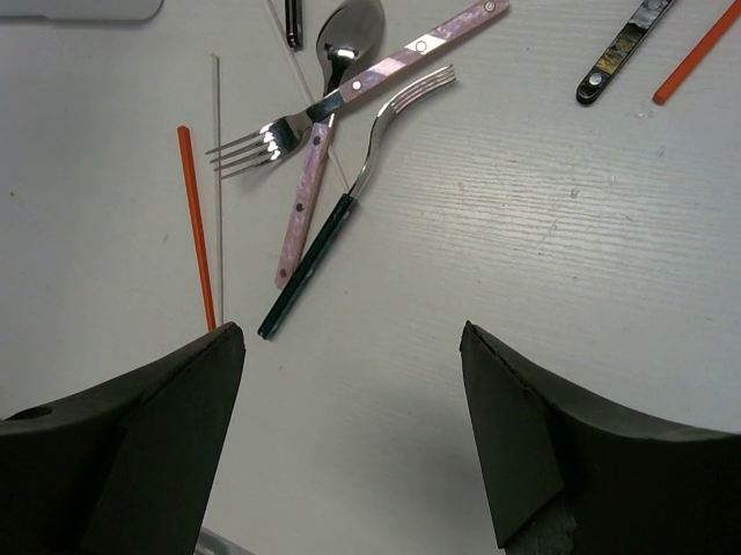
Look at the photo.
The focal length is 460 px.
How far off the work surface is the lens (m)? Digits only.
0.278
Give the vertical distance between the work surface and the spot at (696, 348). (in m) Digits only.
0.000
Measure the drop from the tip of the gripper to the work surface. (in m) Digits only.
0.139
